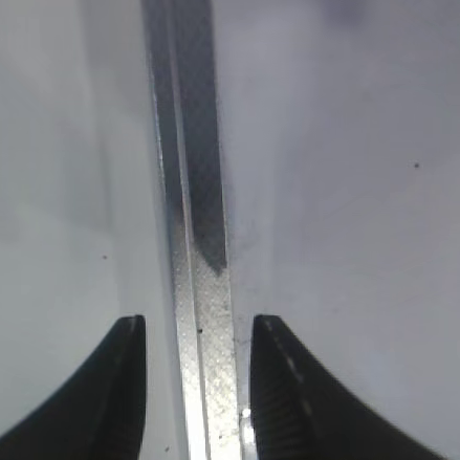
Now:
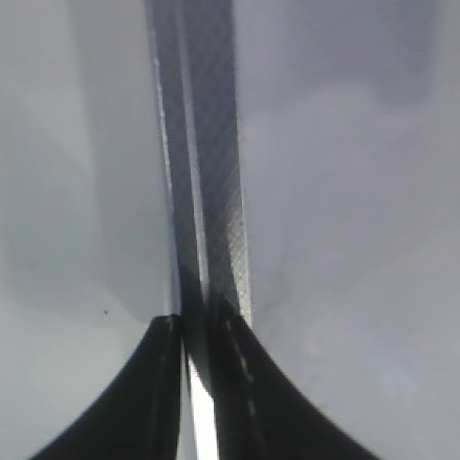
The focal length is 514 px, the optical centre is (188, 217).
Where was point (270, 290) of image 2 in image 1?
[248, 244]
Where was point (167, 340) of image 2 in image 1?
on the gripper
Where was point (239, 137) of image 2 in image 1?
[219, 108]
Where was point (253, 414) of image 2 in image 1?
on the gripper
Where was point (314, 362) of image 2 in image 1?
[287, 310]
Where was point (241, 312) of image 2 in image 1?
[222, 263]
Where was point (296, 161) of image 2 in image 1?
[268, 131]
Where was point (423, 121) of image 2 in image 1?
[377, 97]
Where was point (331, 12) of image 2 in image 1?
[296, 3]
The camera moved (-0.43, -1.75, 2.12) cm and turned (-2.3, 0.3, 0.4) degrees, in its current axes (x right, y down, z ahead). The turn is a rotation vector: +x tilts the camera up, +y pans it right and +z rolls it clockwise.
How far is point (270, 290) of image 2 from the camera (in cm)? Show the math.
Match in image 1: (248, 244)
Lens distortion: small
With the camera's turn undone = (248, 244) rotated by (2.3, -0.3, -0.4) degrees = (245, 223)
Parallax in y = 223 - 290 = -67 px
Pixels from centre = 223 - 217 = 6 px
Depth = (focal length · move down - pixels from centre · move ahead) / parallax = (514 · (-1.75) - 6 · 2.12) / (-67) = (-899.5 - 12.72) / (-67) = -912.22 / (-67) = 13.6 cm
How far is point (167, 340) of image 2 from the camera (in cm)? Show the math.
Match in image 1: it moves with the camera, so can't triangulate
Depth by eye ≈ 10.1 cm
